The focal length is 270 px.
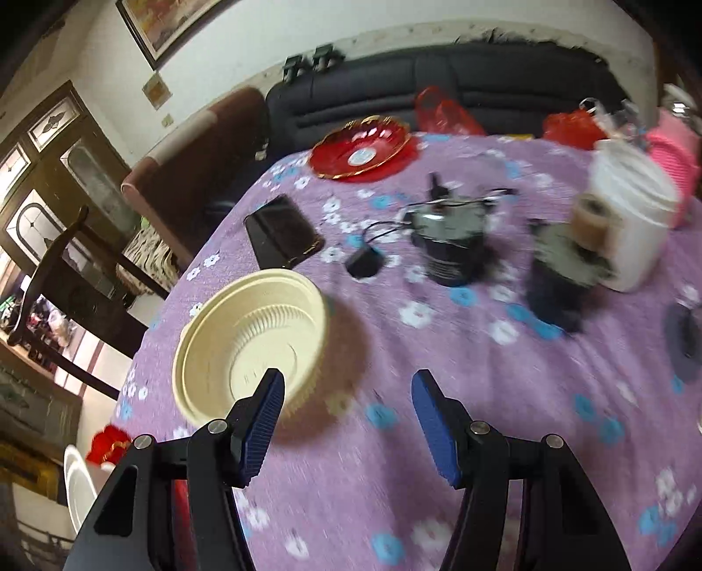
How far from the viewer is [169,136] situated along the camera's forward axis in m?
0.912

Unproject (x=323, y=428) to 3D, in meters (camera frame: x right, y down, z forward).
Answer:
(-0.017, 0.092, 0.184)

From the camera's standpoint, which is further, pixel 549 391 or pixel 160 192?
pixel 160 192

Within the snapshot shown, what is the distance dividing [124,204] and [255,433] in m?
3.405

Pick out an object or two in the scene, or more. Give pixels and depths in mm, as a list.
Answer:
- cream bowl [252, 343]: 247 mm

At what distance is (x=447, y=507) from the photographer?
0.413 feet

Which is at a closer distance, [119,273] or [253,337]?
[253,337]

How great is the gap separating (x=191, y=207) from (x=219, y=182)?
0.212 metres

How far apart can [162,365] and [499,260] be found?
38.9 centimetres

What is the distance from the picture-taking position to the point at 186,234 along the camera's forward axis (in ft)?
3.657

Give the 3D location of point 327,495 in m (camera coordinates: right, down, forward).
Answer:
(-0.013, 0.135, 0.155)

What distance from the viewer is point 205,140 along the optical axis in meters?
1.036

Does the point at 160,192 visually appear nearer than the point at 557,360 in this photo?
No

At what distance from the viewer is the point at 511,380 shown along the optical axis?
0.512ft

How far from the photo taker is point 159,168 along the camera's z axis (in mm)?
871

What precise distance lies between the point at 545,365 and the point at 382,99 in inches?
47.96

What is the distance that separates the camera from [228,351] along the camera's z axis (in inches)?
9.56

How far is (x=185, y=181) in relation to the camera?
1.019 m
